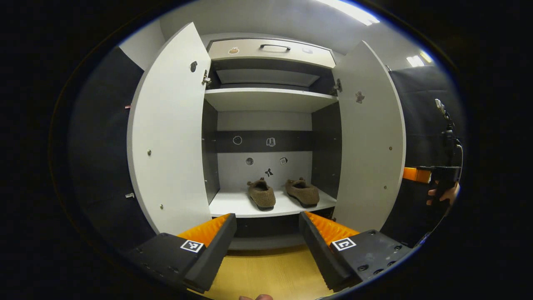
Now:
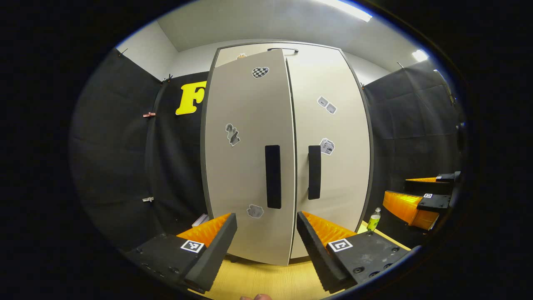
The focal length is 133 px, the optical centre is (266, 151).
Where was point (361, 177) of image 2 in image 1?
moved
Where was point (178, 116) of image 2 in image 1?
hidden
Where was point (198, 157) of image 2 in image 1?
hidden
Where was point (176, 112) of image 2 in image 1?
hidden
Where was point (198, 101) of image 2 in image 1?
hidden
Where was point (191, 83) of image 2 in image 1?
hidden
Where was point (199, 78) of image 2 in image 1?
hidden
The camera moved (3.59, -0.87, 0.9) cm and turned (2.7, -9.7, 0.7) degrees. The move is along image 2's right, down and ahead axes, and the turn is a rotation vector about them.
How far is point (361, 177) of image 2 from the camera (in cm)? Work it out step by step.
Match in image 1: it moved, so can't triangulate
Depth by eye ≈ 28.7 cm
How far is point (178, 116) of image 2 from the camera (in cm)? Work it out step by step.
Match in image 1: hidden, so can't triangulate
Depth by eye ≈ 88.6 cm
